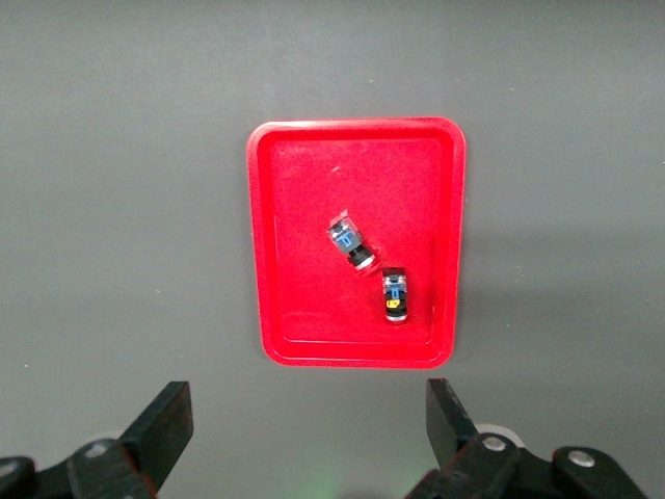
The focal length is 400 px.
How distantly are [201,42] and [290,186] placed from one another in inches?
8.13

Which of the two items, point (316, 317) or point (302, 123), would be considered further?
point (316, 317)

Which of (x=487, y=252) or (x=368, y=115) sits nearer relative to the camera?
(x=368, y=115)

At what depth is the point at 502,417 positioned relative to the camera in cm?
59.6

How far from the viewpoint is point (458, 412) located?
0.124 meters

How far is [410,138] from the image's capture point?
1.647 feet

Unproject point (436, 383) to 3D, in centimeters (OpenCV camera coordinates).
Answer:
(3.6, 4.6, 14.4)

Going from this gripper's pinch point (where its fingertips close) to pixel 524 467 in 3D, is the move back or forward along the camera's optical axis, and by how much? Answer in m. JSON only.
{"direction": "back", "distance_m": 0.063}

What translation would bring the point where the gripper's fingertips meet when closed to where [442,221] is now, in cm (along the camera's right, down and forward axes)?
(14.8, -10.4, 35.5)

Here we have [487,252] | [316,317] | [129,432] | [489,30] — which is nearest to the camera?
[129,432]

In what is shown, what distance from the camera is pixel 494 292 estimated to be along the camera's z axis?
0.547m

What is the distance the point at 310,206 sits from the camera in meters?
0.537

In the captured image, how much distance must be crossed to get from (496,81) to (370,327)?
35.6cm

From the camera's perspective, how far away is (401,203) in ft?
1.724

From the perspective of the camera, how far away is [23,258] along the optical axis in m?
0.594

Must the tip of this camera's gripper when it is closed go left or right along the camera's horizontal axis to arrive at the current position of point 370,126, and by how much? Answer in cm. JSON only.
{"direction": "right", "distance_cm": 5.3}

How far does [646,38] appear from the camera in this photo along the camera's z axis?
17.80 inches

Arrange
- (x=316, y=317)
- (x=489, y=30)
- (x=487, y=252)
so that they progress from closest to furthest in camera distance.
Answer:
(x=489, y=30) < (x=487, y=252) < (x=316, y=317)

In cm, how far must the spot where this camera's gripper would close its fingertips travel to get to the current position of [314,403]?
48.5

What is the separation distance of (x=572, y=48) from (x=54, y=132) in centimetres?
66.2

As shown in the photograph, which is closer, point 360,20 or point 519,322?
point 360,20

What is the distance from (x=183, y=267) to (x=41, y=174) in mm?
234

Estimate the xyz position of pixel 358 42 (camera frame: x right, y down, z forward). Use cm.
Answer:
(2.8, -25.3, 47.8)

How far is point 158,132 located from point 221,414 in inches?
17.07

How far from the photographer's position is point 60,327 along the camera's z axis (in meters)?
0.622

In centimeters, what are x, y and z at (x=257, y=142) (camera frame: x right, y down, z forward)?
(-9.8, -13.8, 50.1)

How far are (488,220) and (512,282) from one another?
9.2cm
